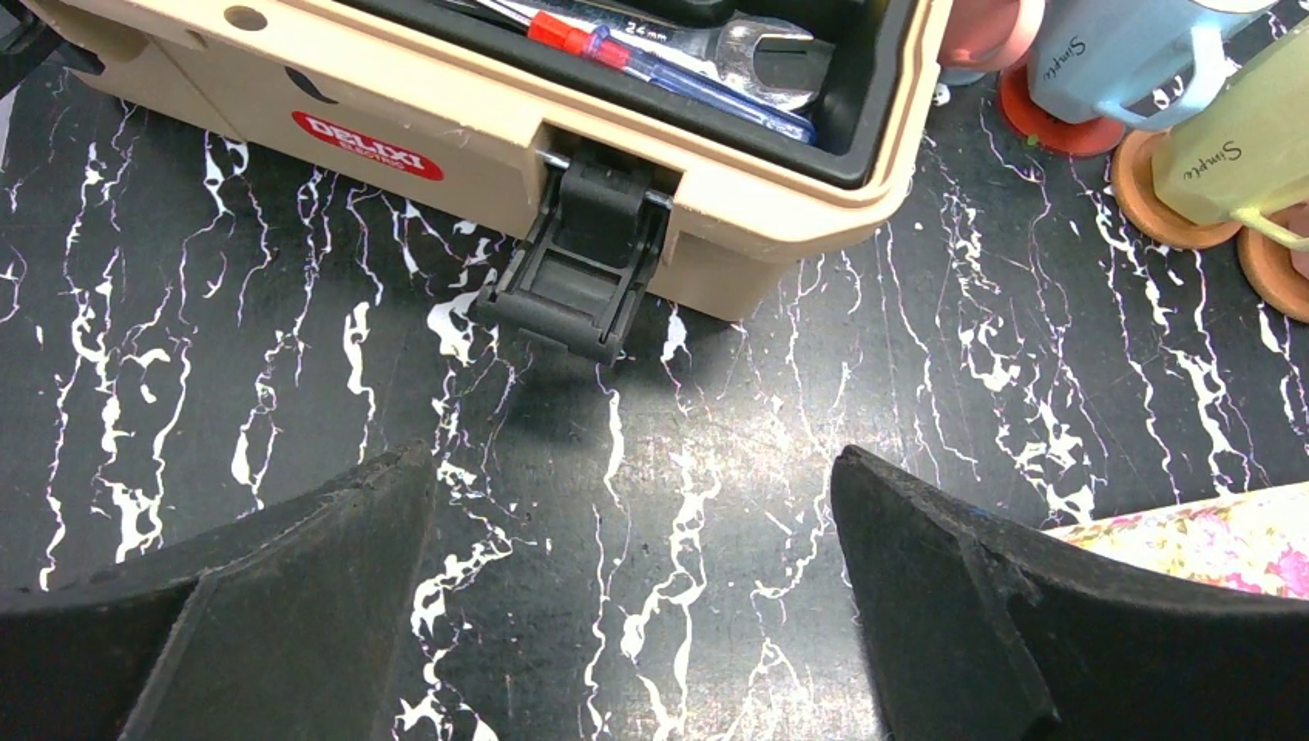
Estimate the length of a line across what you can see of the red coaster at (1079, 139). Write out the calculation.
Physical size ≈ 8.0 cm
Edge pixels: (998, 86), (1105, 150)
Apparent size = √((1105 − 998)² + (150 − 86)²) = 125 px
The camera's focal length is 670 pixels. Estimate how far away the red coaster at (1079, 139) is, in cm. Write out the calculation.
Depth = focal length × physical size ÷ apparent size = 670 × 8.0 ÷ 125 = 42.9 cm
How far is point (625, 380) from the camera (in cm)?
37.5
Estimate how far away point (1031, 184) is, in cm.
42.2
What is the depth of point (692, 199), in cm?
21.3
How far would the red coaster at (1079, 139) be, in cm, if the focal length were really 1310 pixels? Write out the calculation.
Depth = focal length × physical size ÷ apparent size = 1310 × 8.0 ÷ 125 = 83.8 cm
